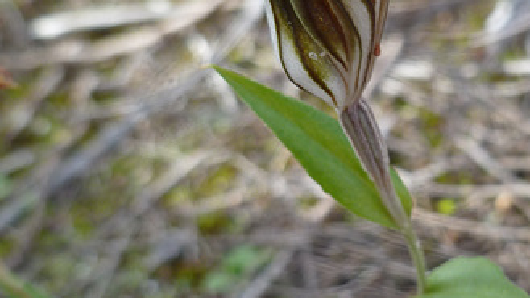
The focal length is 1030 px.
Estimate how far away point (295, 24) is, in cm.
9.8
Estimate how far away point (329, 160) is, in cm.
12.2
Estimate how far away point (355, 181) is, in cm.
12.1
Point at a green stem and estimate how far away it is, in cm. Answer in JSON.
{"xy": [384, 184], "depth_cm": 11.6}
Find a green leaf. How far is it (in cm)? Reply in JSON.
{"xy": [318, 147], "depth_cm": 12.1}
